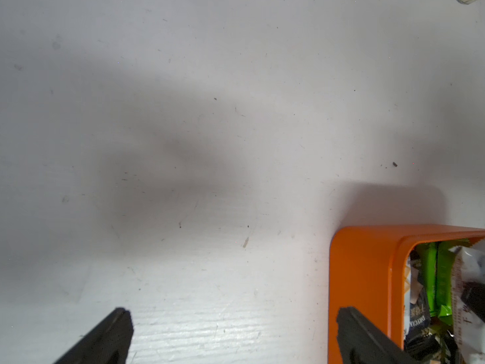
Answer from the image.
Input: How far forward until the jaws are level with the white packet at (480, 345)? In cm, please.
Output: 2.4 centimeters
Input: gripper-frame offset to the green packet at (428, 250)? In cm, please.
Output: right 18.9 centimeters, down 6.0 centimeters and forward 10.8 centimeters
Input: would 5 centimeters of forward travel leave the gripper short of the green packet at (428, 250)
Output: yes
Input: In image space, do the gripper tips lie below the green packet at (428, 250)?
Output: yes
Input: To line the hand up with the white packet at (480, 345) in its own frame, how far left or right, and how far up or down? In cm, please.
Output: right 16.0 centimeters and down 6.3 centimeters
